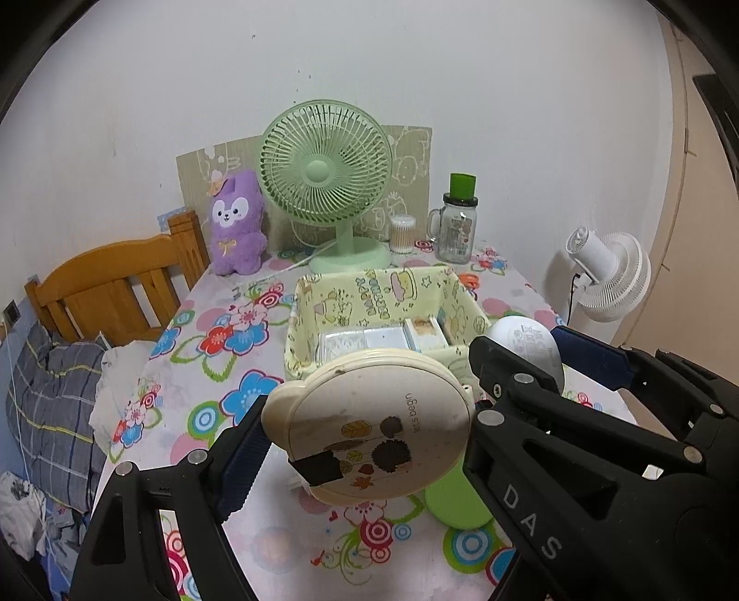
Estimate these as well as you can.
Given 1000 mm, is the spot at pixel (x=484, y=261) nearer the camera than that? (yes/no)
yes

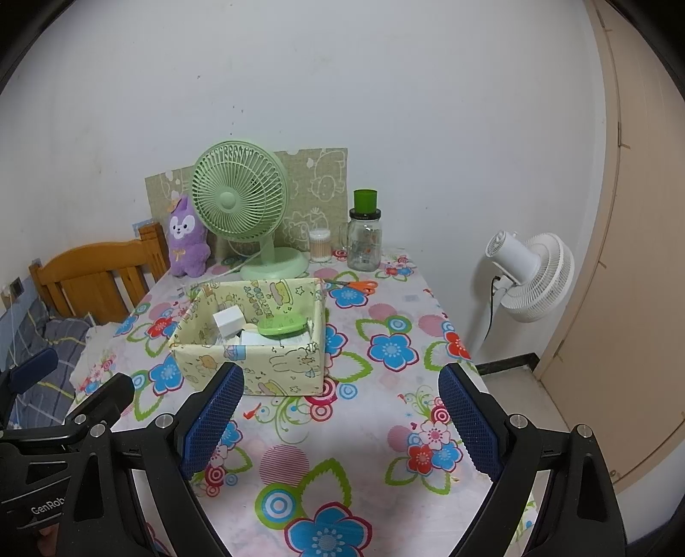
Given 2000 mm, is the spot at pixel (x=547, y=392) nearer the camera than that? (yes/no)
yes

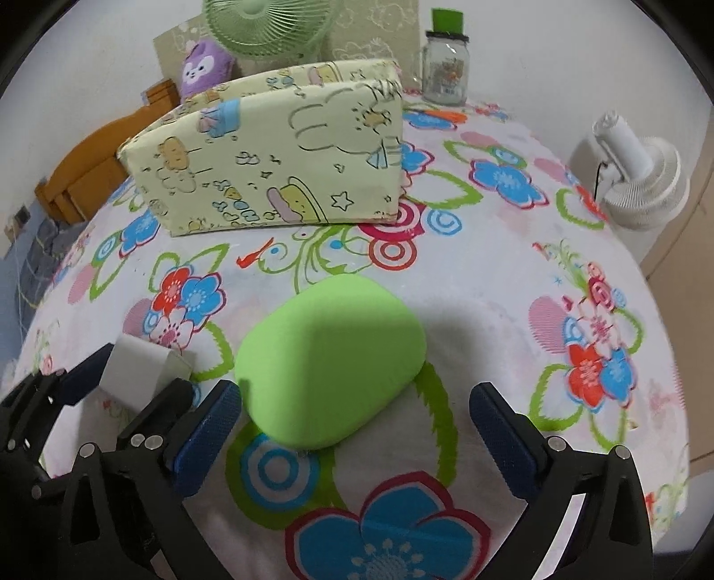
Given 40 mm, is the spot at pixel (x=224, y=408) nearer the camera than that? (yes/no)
no

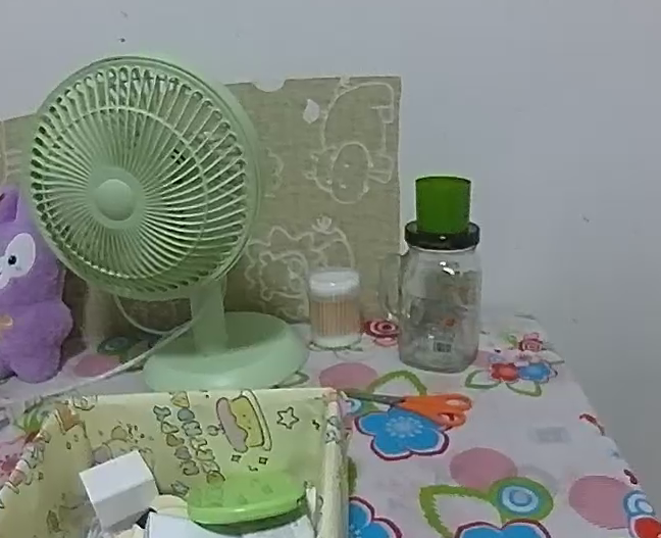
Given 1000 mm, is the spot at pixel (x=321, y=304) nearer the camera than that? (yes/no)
yes

